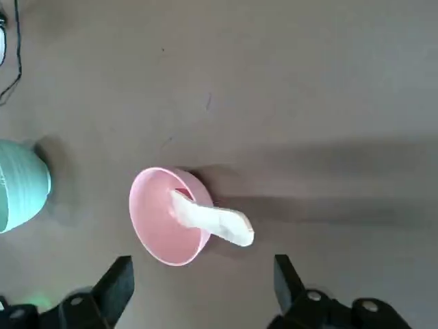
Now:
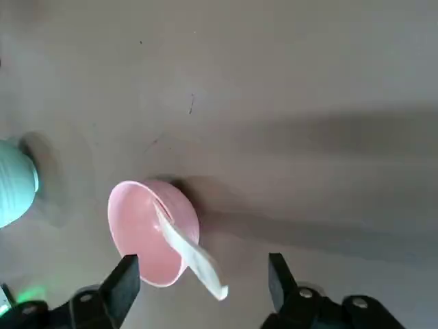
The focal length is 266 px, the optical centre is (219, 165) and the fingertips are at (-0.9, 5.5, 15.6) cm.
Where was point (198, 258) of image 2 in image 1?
[223, 217]
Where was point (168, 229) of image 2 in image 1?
[187, 208]
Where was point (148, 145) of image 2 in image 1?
[164, 142]
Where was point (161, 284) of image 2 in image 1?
[178, 263]
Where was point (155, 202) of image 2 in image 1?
[173, 188]
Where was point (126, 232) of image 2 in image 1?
[146, 217]
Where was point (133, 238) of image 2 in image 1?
[151, 223]
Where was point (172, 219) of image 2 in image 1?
[193, 198]
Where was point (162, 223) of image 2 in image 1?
[179, 207]
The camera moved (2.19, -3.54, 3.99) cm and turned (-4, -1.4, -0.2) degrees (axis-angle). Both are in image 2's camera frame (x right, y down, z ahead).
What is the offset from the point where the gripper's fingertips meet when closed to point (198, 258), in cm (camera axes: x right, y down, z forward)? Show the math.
In image 1: (223, 217)
Lens distortion: small
Without the rotation = (223, 217) rotated by (4, 1.4, 0.2) degrees = (229, 198)
Parallax in y = 198 - 258 = -60 px
Pixels from centre = 198 - 165 = 33 px
Depth = (focal length * move down - pixels from centre * move ahead) / parallax = (266 * (-3.54) - 33 * 3.99) / (-60) = (-941.64 - 131.67) / (-60) = -1073.31 / (-60) = 17.9 cm
Right of the camera = (x - centre x) * depth / focal length = (198 - 219) * 17.9 / 266 = -1.4 cm
Down from the camera = (y - centre y) * depth / focal length = (258 - 165) * 17.9 / 266 = 6.3 cm
From the fingertips = (right, down, depth) - fingertips = (-1.4, 6.3, 17.9) - (-0.9, 5.5, 15.6) = (-0.5, 0.8, 2.3) cm
Between the fingers? no
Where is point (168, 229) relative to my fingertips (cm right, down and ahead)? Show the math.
In image 1: (187, 208)
Lens distortion: small
Without the rotation = (187, 208) rotated by (4, 1.4, 0.2) degrees = (194, 189)
Parallax in y = 189 - 229 = -40 px
Pixels from centre = 189 - 165 = 24 px
Depth = (focal length * move down - pixels from centre * move ahead) / parallax = (266 * (-3.54) - 24 * 3.99) / (-40) = (-941.64 - 95.76) / (-40) = -1037.4 / (-40) = 25.9 cm
Right of the camera = (x - centre x) * depth / focal length = (168 - 219) * 25.9 / 266 = -5.0 cm
Down from the camera = (y - centre y) * depth / focal length = (229 - 165) * 25.9 / 266 = 6.2 cm
From the fingertips = (right, down, depth) - fingertips = (-5.0, 6.2, 25.9) - (-0.9, 5.5, 15.6) = (-4.1, 0.7, 10.3) cm
Between the fingers? no
